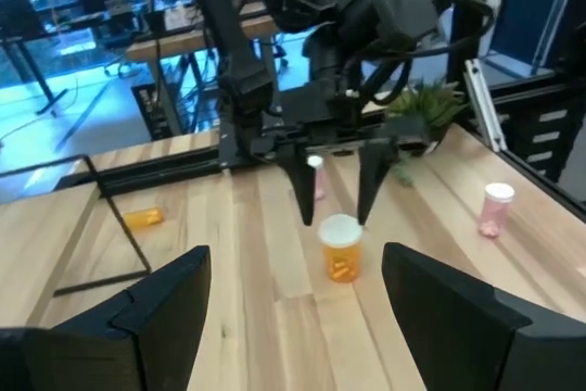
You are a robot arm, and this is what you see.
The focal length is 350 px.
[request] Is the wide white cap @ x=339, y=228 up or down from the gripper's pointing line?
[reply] down
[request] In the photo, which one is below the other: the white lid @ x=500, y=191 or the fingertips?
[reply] the fingertips
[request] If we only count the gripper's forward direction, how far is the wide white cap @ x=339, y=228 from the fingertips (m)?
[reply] 0.242 metres
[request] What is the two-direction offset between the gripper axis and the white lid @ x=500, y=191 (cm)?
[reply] right 24.5 centimetres; down 6.6 centimetres
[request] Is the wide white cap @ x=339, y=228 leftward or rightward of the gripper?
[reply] right
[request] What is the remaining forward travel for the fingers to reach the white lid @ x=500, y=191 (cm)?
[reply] 26.2 centimetres
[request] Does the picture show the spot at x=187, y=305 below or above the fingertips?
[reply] below
